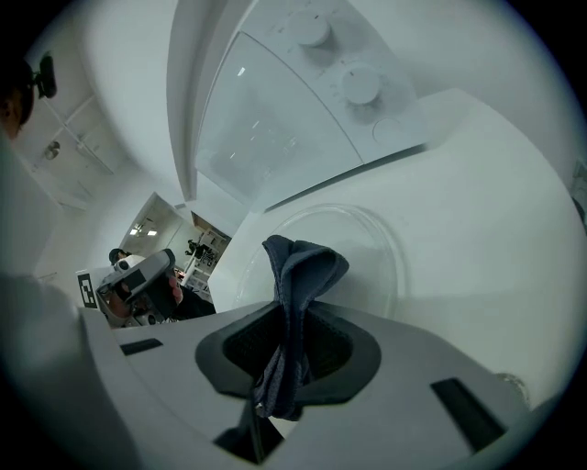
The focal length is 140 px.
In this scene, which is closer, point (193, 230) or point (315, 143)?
point (315, 143)

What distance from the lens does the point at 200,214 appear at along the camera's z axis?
8.967 ft

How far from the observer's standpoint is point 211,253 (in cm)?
445.3

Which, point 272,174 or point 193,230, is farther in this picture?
point 193,230

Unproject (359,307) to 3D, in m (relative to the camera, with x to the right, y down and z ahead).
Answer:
(0.059, 0.067, 0.109)

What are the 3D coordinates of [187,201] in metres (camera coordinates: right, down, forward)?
(-2.069, -0.600, 2.288)

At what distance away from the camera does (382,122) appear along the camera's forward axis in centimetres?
11.8

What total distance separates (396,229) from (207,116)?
335mm

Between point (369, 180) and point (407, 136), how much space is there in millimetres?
78

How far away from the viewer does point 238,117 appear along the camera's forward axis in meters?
0.174

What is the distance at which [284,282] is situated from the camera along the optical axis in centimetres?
9.8

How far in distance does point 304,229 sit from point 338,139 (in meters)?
0.145

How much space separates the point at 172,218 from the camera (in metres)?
4.219

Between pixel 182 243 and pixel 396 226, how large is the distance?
20.810 ft

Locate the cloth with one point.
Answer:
(300, 267)

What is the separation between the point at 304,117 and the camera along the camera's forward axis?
0.149m

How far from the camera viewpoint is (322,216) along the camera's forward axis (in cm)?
21.4

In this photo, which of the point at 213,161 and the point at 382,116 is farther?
the point at 213,161

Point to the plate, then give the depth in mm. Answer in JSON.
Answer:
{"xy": [366, 230], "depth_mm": 143}
